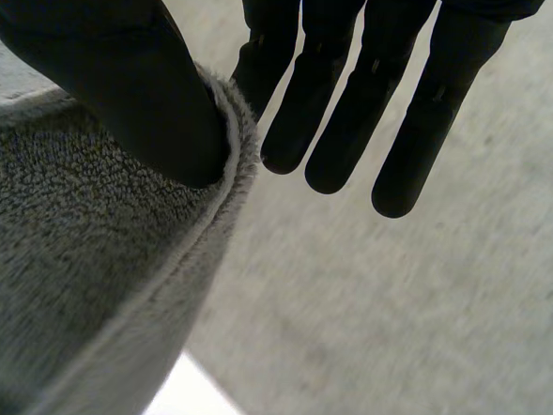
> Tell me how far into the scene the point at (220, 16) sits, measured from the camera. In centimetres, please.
70.3
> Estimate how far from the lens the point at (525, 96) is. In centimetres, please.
56.6
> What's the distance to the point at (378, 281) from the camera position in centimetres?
58.7
